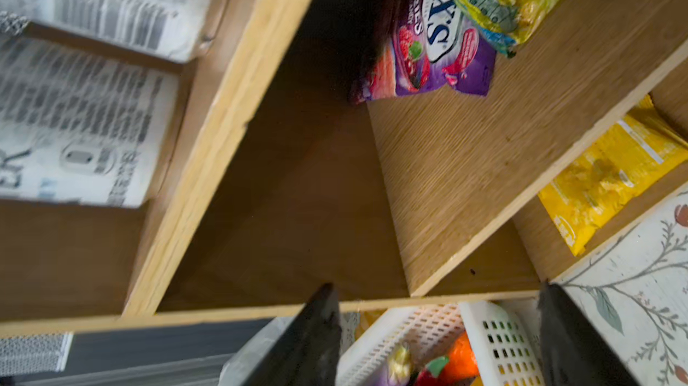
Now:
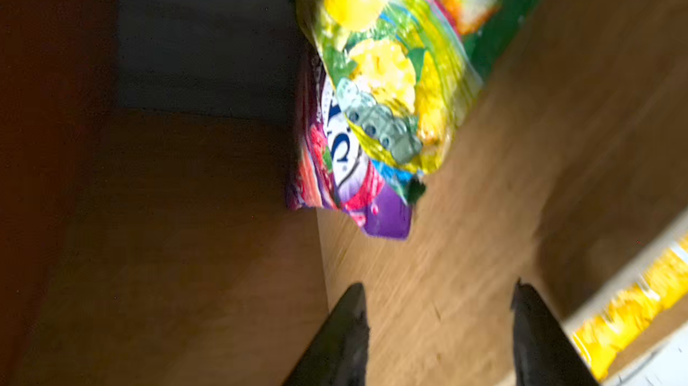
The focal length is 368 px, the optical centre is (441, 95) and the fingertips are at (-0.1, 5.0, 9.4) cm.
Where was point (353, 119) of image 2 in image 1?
[472, 3]
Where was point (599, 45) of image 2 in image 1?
out of view
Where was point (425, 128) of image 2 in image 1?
[522, 14]
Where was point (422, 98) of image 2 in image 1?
out of view
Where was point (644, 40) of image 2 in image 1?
out of view
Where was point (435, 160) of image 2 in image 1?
[525, 35]
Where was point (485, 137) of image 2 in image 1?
[560, 24]
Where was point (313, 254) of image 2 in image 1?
[369, 140]
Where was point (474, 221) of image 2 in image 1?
[547, 74]
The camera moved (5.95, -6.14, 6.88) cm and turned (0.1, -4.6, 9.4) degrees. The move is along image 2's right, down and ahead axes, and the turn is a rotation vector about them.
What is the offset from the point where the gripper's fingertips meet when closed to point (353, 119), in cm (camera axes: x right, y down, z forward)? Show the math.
Same point in image 1: (472, 3)
Lens distortion: small
With the camera's turn undone = (472, 3) rotated by (-0.1, 4.6, -9.4) degrees = (486, -3)
Shift in x = 486 − 353 = 133 px
Pixels from centre = 486 − 441 = 45 px
Depth = (focal length × move right − pixels from centre × move ahead) ÷ shift = (368 × 5.95 − 45 × 6.88) ÷ 133 = (2189.6 − 309.6) ÷ 133 = 1880 ÷ 133 = 14.1 cm
Right of the camera = (x − centre x) × depth ÷ focal length = (353 − 441) × 14.1 ÷ 368 = -3.4 cm
Down from the camera = (y − centre y) × depth ÷ focal length = (119 − 95) × 14.1 ÷ 368 = 0.9 cm
Offset = (right, down, depth) − fingertips = (-3.4, 0.9, 14.1) − (-0.1, 5.0, 9.4) = (-3.3, -4.1, 4.7) cm
Between the fingers? no
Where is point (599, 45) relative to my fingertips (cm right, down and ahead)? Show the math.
Same point in image 1: out of view, so can't triangulate
Depth ≈ 9.6 cm
Right of the camera = (x − centre x) × depth ÷ focal length = (599 − 441) × 9.6 ÷ 368 = 4.1 cm
Down from the camera = (y − centre y) × depth ÷ focal length = (45 − 95) × 9.6 ÷ 368 = -1.3 cm
Offset = (right, down, depth) − fingertips = (4.1, -1.3, 9.6) − (-0.1, 5.0, 9.4) = (4.2, -6.3, 0.2) cm
Between the fingers? no
